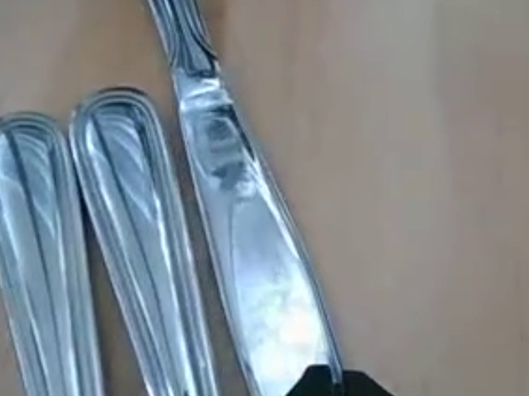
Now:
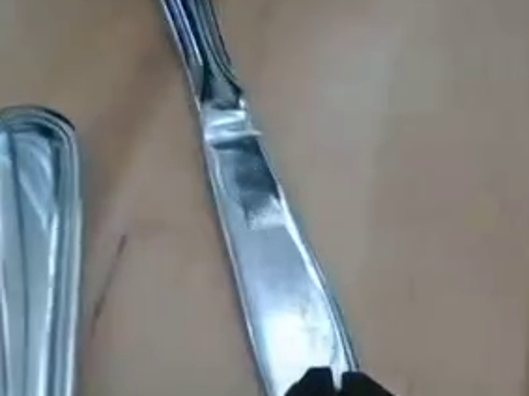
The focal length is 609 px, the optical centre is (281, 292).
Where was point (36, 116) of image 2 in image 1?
[114, 96]
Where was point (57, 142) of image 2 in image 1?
[138, 116]
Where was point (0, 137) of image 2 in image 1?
[89, 126]
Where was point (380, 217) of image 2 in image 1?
[459, 110]
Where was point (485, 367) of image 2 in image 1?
out of view
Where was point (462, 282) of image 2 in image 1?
out of view
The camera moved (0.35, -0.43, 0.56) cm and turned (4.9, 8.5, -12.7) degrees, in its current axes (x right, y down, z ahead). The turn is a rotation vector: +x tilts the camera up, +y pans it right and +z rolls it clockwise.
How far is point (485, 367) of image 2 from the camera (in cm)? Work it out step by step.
In image 1: out of view, so can't triangulate
Depth ~ 12.3 cm
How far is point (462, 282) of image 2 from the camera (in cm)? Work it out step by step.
In image 1: out of view, so can't triangulate
Depth ~ 12.9 cm
